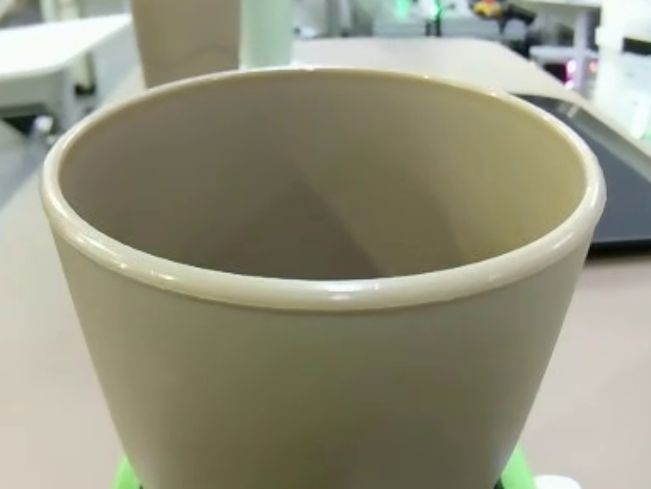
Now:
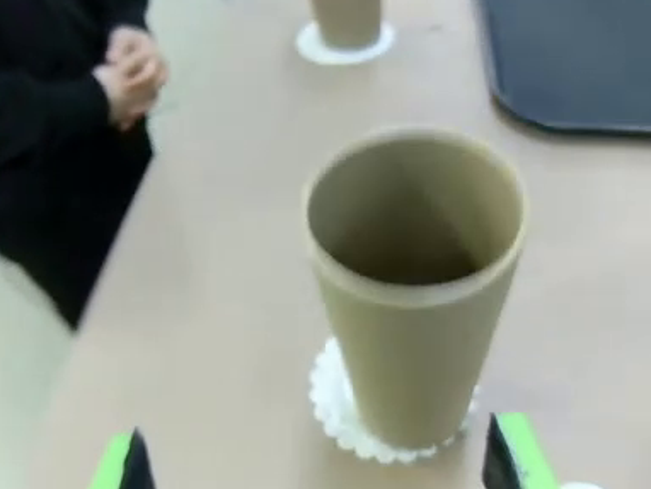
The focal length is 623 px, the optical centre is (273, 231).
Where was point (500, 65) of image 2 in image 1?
hidden
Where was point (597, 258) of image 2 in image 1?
[561, 403]
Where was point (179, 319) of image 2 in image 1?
out of view
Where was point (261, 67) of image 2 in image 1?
hidden
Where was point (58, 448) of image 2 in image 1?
out of view
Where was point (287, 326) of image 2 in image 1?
out of view
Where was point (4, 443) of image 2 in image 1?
out of view
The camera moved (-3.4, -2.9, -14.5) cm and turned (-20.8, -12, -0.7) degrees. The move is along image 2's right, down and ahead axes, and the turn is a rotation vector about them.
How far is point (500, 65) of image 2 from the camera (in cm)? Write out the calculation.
Match in image 1: hidden, so can't triangulate
Estimated depth ≈ 53.6 cm
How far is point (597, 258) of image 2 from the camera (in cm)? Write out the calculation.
Match in image 1: (561, 403)
Lens distortion: too large to triangulate
Estimated depth ≈ 38.4 cm
